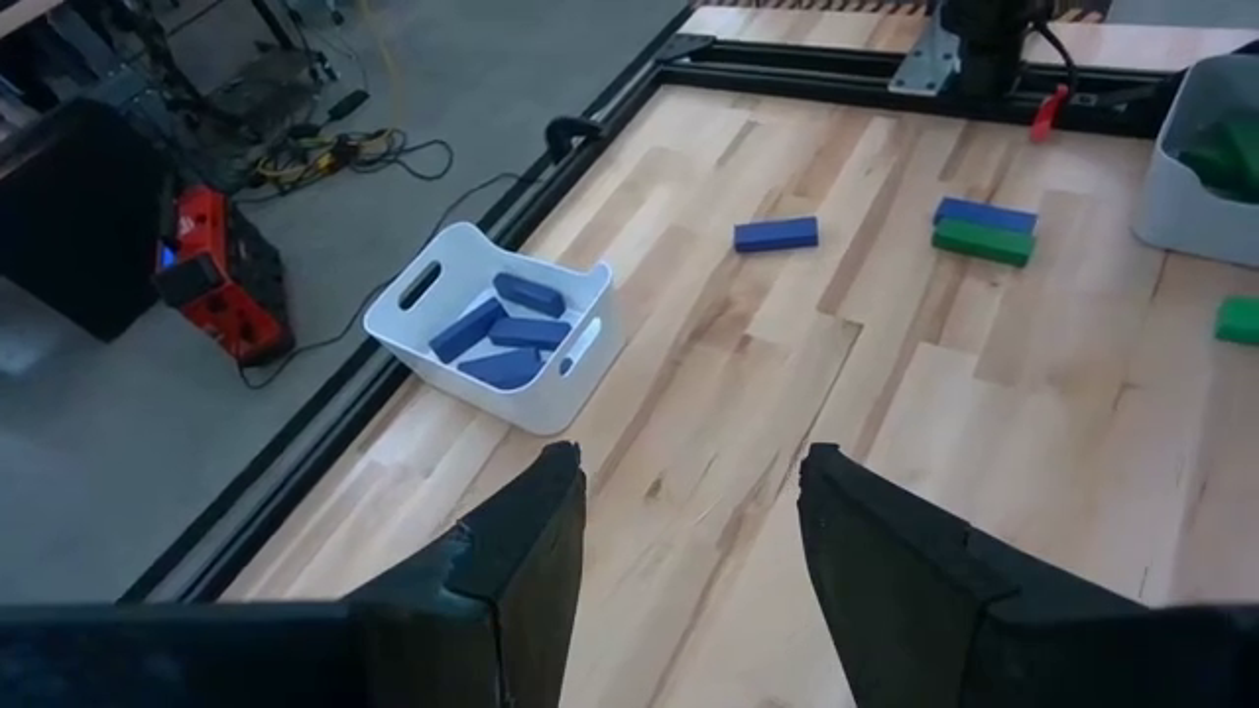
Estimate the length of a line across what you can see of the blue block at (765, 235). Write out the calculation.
Real span ≈ 7.5 cm
Edges: (733, 239), (818, 231)
Apparent span = √((818 − 733)² + (239 − 231)²) = 85 px
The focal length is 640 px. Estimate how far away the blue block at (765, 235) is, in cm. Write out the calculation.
Depth = focal length × real span ÷ apparent span = 640 × 7.5 ÷ 85 = 56.5 cm
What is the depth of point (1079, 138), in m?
0.575
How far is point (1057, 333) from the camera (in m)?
0.468
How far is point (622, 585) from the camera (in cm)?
43.8
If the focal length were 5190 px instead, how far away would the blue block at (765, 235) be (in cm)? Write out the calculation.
Depth = focal length × real span ÷ apparent span = 5190 × 7.5 ÷ 85 = 457.9 cm
